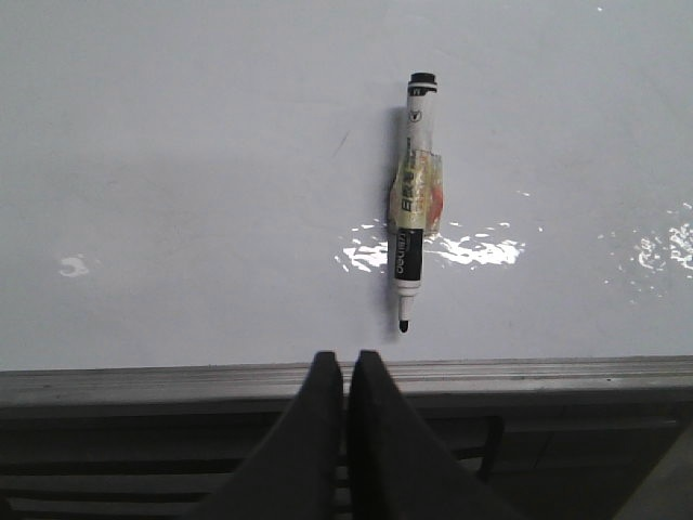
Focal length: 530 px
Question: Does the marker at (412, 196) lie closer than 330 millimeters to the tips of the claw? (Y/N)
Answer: Y

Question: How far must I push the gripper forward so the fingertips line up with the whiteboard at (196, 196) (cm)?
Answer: ~18.4 centimeters

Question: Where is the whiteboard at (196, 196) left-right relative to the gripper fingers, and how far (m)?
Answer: 0.079 meters to the left

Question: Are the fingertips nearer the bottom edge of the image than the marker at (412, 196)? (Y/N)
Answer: Y

